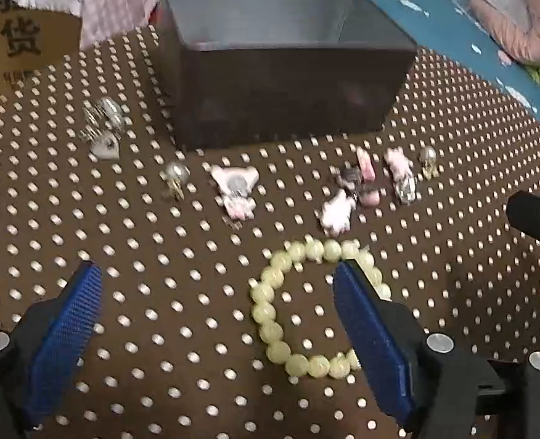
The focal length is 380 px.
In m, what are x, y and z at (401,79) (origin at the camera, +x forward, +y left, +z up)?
(0.217, -0.084, 0.083)

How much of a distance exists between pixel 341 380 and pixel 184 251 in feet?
0.306

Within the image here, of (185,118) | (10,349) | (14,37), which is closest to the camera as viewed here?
(10,349)

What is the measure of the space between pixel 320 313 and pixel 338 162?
0.097m

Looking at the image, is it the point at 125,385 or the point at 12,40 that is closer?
the point at 125,385

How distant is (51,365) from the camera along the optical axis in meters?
0.070

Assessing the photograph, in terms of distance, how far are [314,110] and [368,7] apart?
9.4 centimetres

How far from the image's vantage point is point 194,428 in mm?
132

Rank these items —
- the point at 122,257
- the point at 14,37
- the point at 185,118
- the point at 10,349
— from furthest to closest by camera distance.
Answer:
1. the point at 14,37
2. the point at 185,118
3. the point at 122,257
4. the point at 10,349

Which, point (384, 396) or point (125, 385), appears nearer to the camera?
point (384, 396)

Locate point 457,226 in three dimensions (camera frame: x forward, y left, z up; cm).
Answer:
(22.0, -11.8, -0.7)

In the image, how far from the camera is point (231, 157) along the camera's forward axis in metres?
0.213

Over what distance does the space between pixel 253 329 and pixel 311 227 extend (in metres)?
0.063

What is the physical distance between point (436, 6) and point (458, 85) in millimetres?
1265

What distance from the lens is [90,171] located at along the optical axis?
18.7cm

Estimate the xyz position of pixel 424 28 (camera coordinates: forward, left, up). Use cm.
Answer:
(108.2, -53.5, 60.6)

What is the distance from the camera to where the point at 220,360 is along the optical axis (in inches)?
5.92

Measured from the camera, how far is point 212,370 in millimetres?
147

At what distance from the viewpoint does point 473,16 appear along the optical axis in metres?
1.292

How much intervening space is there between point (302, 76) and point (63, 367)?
17.1cm

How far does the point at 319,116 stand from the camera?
0.724ft

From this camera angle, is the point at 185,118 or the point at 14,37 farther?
the point at 14,37

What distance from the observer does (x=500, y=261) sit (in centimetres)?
21.1
